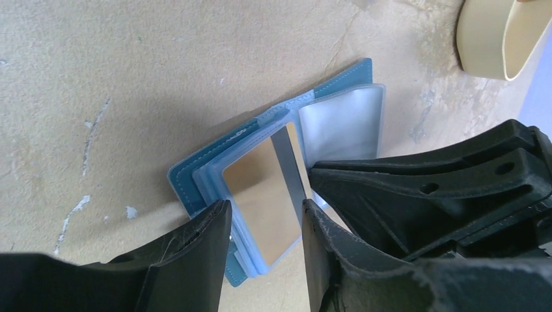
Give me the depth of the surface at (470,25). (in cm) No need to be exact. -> 25 cm
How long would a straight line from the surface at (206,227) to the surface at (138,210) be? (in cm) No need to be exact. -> 6 cm
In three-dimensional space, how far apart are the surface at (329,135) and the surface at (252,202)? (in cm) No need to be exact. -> 7 cm
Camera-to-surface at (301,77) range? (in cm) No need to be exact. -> 18 cm
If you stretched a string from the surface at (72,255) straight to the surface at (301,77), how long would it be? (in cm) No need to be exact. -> 15 cm
